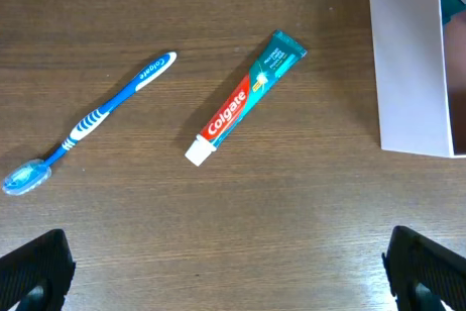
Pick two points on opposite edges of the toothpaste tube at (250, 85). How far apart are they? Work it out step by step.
Actual span ≈ 14.5 cm
Edge pixels: (185, 155), (293, 40)
Apparent span = sqrt((293 - 185)^2 + (155 - 40)^2) = 158 px
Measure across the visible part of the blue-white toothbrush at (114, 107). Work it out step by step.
Actual span ≈ 18.4 cm
Edge pixels: (7, 193), (174, 61)
Apparent span = sqrt((174 - 7)^2 + (193 - 61)^2) = 213 px
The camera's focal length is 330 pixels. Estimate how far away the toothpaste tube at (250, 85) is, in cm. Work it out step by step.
Depth = focal length * actual span / apparent span = 330 * 14.5 / 158 = 30.3 cm
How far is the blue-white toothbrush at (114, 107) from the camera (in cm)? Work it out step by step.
Depth = focal length * actual span / apparent span = 330 * 18.4 / 213 = 28.5 cm
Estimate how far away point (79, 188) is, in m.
0.296
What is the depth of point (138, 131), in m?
0.300
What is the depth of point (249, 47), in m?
0.307
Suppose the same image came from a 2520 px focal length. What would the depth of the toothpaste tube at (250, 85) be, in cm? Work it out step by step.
Depth = focal length * actual span / apparent span = 2520 * 14.5 / 158 = 231.3 cm
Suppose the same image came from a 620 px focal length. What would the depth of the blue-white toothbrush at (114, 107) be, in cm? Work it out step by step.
Depth = focal length * actual span / apparent span = 620 * 18.4 / 213 = 53.6 cm
